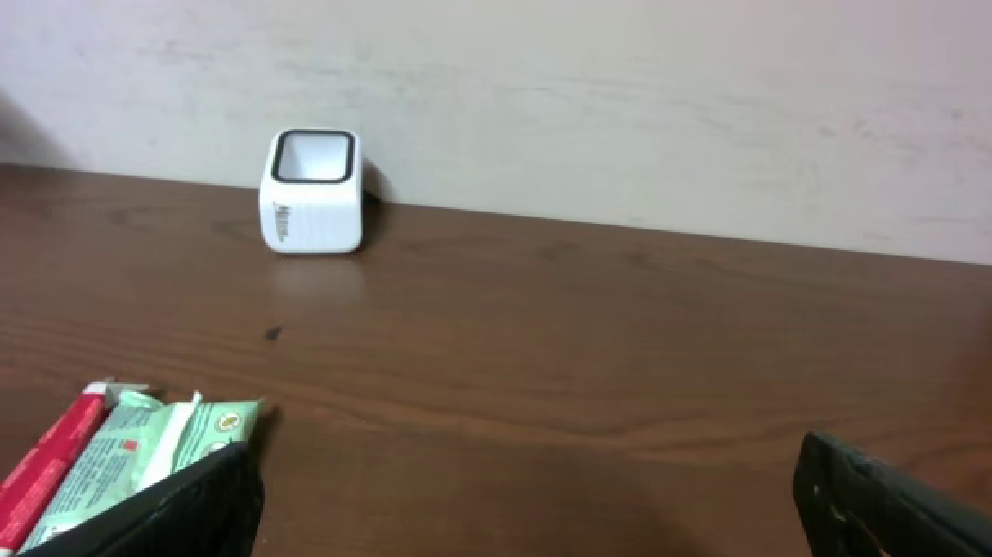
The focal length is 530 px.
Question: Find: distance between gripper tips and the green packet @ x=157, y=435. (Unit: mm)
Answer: The green packet @ x=157, y=435 is 256 mm away.

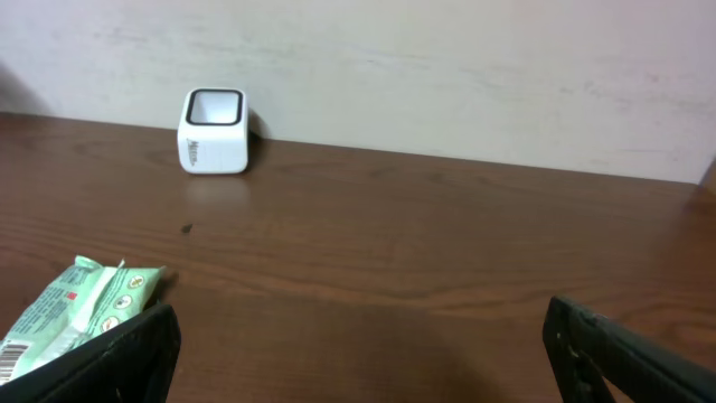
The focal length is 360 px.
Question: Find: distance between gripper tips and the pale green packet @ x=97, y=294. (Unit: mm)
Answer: The pale green packet @ x=97, y=294 is 260 mm away.

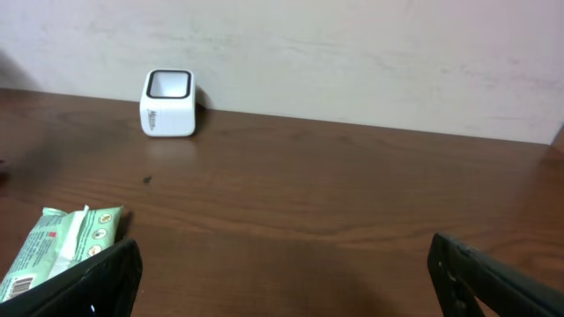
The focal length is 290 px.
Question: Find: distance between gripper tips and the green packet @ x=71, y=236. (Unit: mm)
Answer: The green packet @ x=71, y=236 is 261 mm away.

